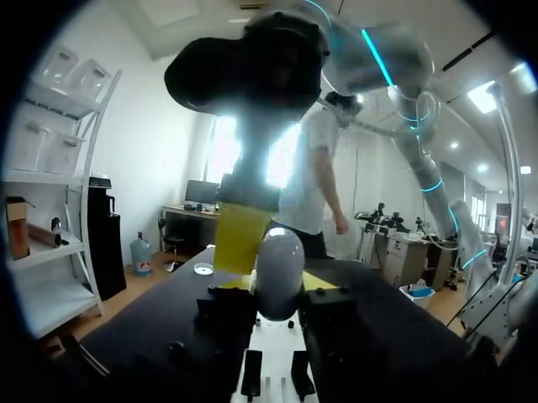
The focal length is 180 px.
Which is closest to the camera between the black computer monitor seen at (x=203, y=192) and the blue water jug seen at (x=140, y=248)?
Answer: the blue water jug
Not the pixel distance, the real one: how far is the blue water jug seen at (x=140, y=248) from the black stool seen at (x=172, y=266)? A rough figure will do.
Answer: 59 centimetres
